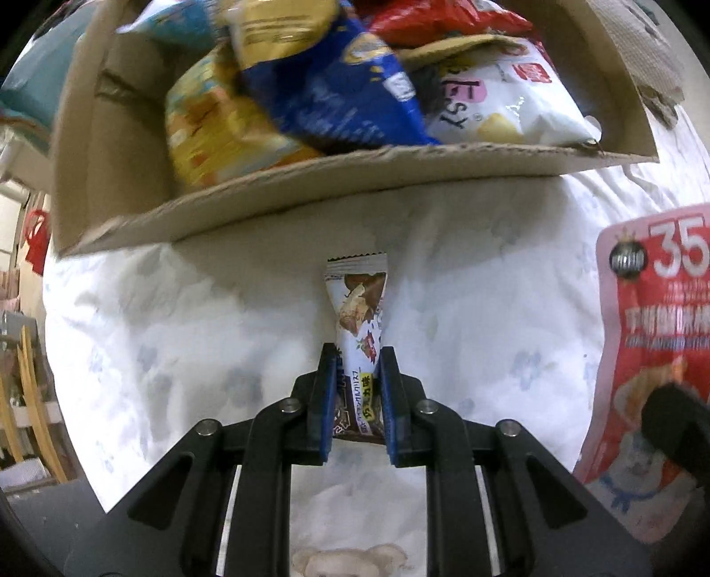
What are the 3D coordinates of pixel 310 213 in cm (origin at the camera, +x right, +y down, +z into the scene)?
(-2.5, -3.9, 14.3)

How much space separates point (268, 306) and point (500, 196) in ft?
0.484

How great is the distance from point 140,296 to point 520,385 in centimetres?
23.1

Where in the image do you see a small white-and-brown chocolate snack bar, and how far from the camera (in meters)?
(358, 306), 0.112 meters

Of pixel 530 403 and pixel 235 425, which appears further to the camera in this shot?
pixel 530 403

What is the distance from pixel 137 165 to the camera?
0.102 metres

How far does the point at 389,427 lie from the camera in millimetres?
76

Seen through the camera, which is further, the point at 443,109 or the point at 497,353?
the point at 497,353

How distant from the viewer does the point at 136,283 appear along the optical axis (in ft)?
0.439

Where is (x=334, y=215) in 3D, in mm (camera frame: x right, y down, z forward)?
(-12, -37, 143)

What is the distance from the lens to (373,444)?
0.120 metres

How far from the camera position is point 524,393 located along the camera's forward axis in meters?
0.122

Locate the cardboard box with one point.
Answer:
(337, 187)

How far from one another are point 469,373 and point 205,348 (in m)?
0.140

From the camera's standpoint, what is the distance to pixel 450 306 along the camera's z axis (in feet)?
0.436

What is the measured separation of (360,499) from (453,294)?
0.400 ft

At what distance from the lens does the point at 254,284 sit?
0.449ft

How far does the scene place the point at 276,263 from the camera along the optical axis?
0.455 feet

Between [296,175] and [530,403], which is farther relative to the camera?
[530,403]
